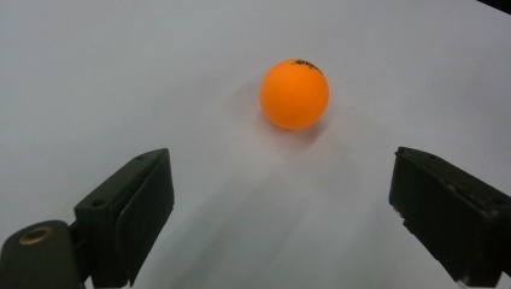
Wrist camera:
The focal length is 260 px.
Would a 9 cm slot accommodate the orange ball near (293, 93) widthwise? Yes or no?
yes

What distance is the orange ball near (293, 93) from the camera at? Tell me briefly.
Approximately 14 cm.

